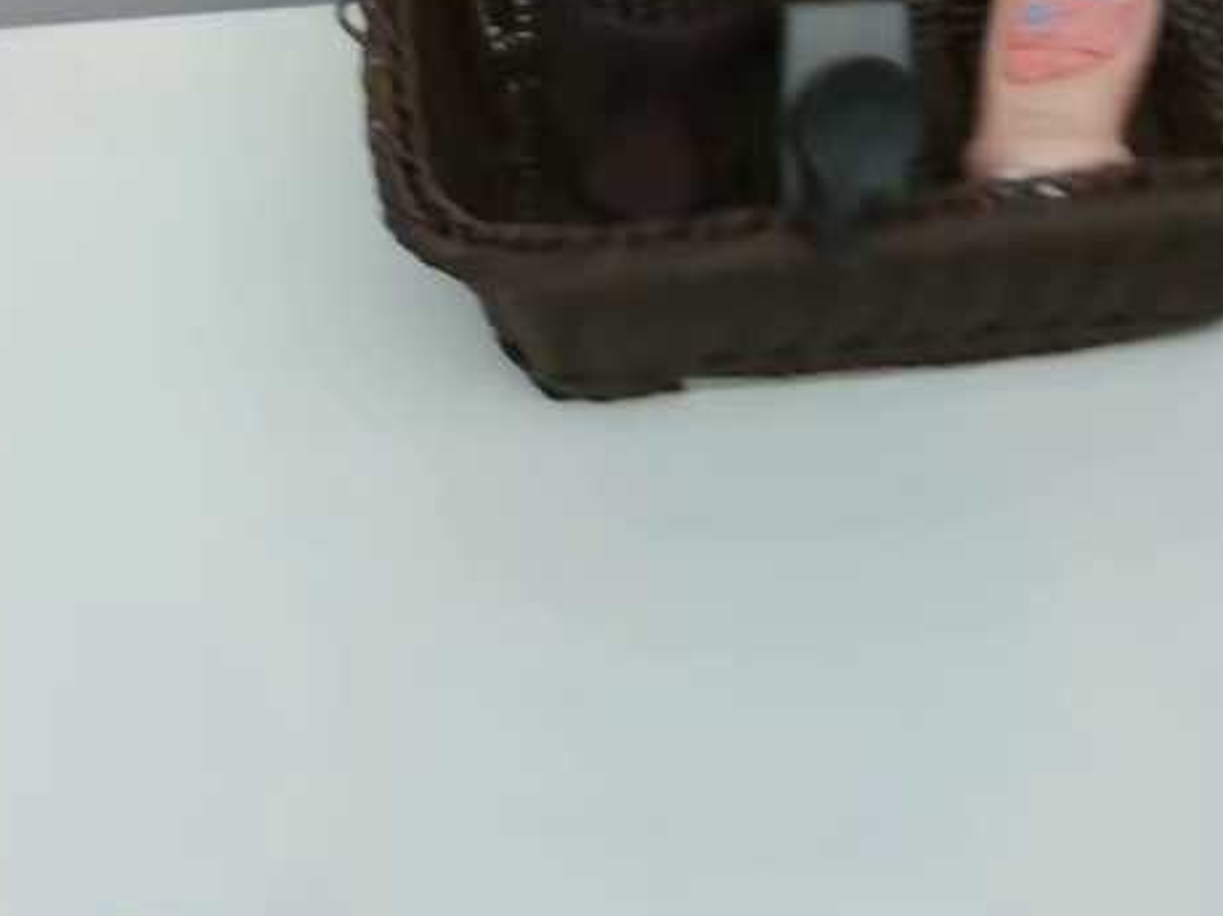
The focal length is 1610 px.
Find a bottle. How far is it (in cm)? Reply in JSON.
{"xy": [1075, 14], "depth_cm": 49.4}
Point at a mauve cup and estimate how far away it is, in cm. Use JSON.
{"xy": [680, 75], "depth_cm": 44.6}
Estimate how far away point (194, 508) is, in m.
0.464
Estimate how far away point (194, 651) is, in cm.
44.3
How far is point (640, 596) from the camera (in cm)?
45.7
